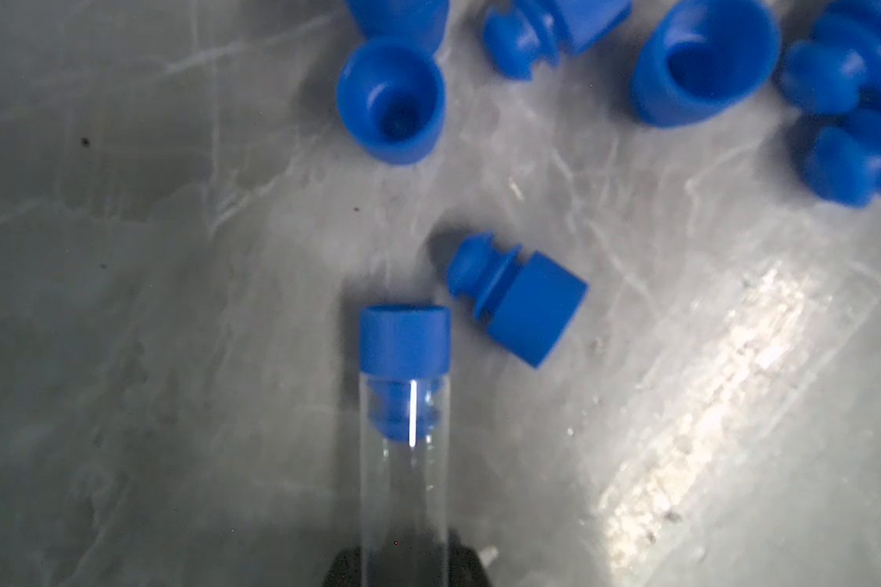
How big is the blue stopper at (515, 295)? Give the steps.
Physical span ≈ 2.0 cm
Opposite edges: (455, 255), (564, 328)
Span in the image = √((564 - 455)² + (328 - 255)²) = 131 px
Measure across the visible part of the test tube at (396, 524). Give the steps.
Physical span ≈ 1.5 cm
Opposite edges: (361, 524), (446, 524)
Span in the image = 446 - 361 = 85 px
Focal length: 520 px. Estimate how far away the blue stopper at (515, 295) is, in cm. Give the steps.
Depth = focal length × physical span / span in the image = 520 × 2.0 / 131 = 7.9 cm
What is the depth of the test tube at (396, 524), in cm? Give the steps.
Depth = focal length × physical span / span in the image = 520 × 1.5 / 85 = 9.2 cm
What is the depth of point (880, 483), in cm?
8.6
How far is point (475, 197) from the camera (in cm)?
9.1
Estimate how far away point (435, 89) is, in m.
0.073
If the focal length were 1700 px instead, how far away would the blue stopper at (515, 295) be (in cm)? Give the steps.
Depth = focal length × physical span / span in the image = 1700 × 2.0 / 131 = 26.0 cm
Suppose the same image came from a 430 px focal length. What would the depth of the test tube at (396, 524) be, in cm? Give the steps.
Depth = focal length × physical span / span in the image = 430 × 1.5 / 85 = 7.6 cm
